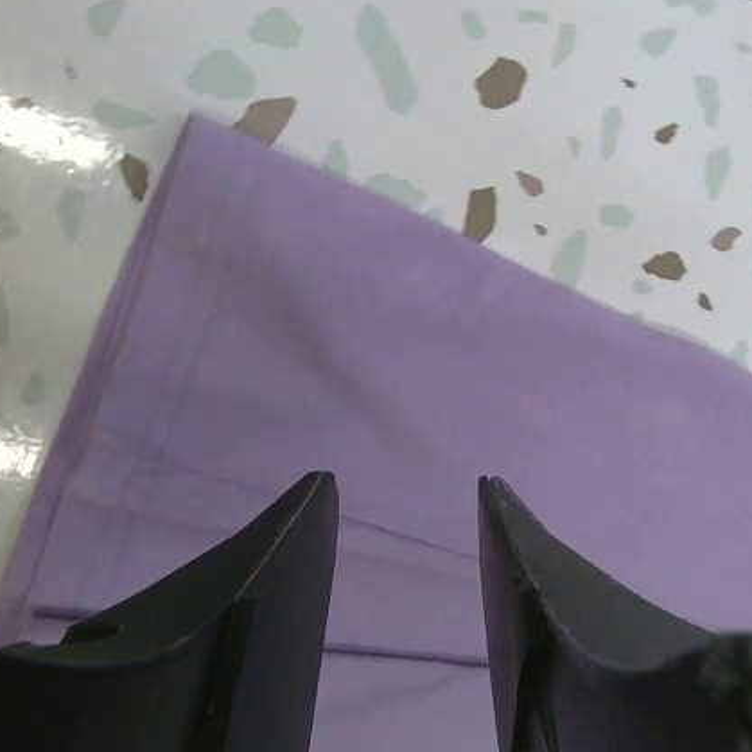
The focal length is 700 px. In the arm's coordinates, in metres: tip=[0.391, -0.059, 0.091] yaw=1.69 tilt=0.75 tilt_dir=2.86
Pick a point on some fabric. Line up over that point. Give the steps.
Fabric: pixel (295, 325)
Where the gripper would land: (328, 410)
Offset right in the picture ~ -0.010 m
Offset up in the picture ~ 0.027 m
Picture right, in the arm's axes = (cos(yaw), sin(yaw)) = (cos(1.69), sin(1.69)) = (-0.119, 0.993)
Picture up, in the arm's axes = (-sin(yaw), cos(yaw)) = (-0.993, -0.119)
Move = offset right * picture right + offset up * picture up = -0.010 * (-0.119, 0.993) + 0.027 * (-0.993, -0.119) = (-0.026, -0.013) m
Target = tip + move = (0.391, -0.059) + (-0.026, -0.013) = (0.365, -0.072) m
Distance to move = sqrt((-0.026)**2 + (-0.013)**2) = 0.029 m
Already lined up (within 0.02 m)? 0.029 >= 0.02, so no
